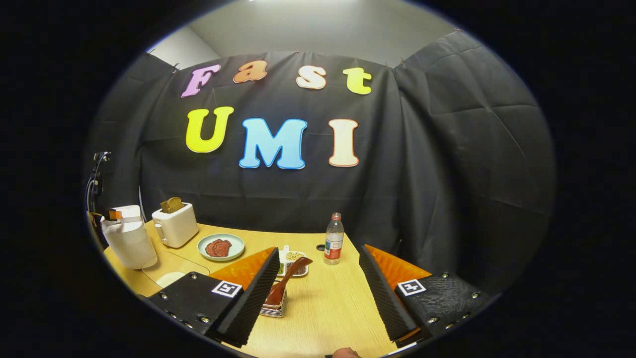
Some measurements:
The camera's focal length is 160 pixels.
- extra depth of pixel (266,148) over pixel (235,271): 26.9 inches
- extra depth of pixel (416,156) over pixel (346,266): 7.3 inches
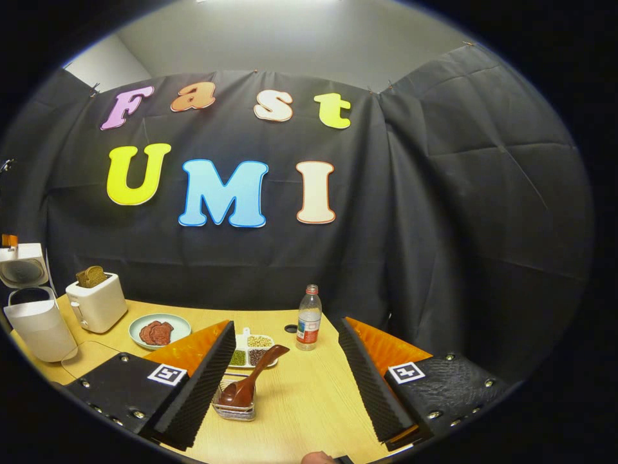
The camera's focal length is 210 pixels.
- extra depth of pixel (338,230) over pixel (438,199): 8.9 inches
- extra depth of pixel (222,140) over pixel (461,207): 7.2 inches
